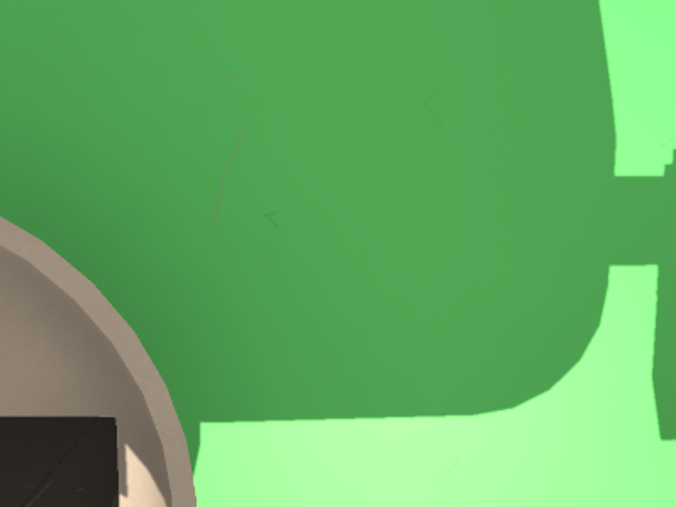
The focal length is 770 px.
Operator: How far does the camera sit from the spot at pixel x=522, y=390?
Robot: Roughly 11.8 cm.
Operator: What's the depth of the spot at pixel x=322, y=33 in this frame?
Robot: It's roughly 10.8 cm from the lens.
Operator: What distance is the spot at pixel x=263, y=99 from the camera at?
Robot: The depth is 11.0 cm.
